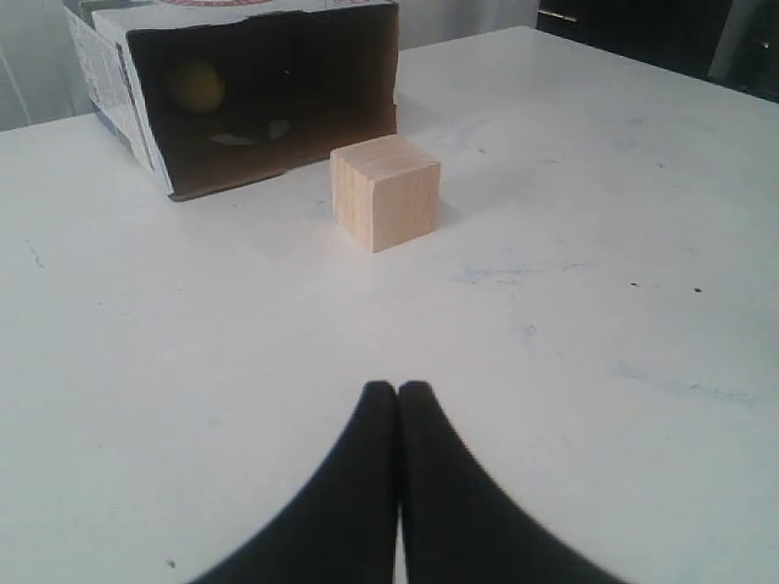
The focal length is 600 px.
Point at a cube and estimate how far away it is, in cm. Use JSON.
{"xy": [385, 179], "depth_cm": 41.5}
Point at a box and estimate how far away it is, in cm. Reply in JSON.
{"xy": [304, 67], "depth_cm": 52.9}
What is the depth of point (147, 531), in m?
0.263
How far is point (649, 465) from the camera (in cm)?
29.4
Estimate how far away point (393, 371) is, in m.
0.343
